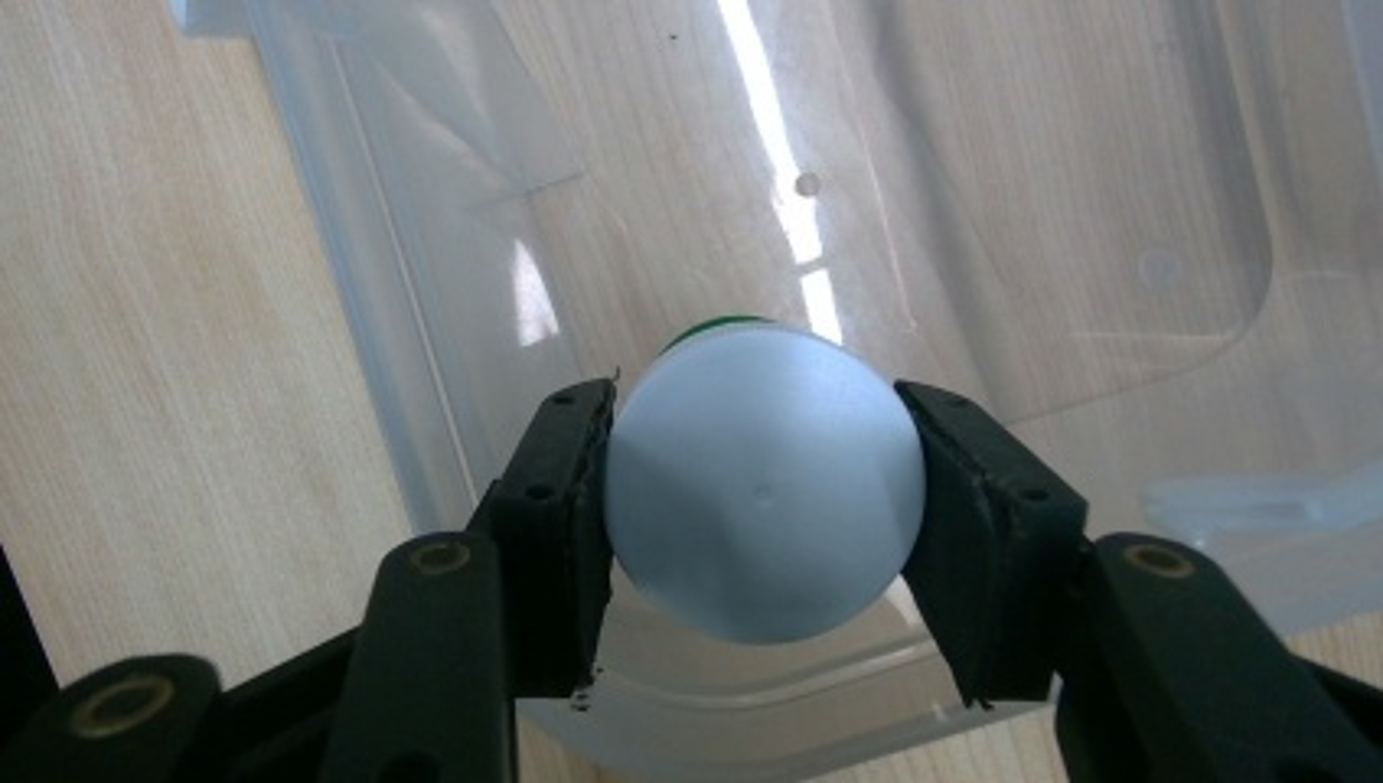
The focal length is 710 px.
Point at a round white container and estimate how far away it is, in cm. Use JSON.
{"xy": [758, 481], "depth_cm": 8.5}
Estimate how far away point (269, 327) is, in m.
0.177
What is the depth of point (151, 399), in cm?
17.8
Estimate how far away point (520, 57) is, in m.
0.172
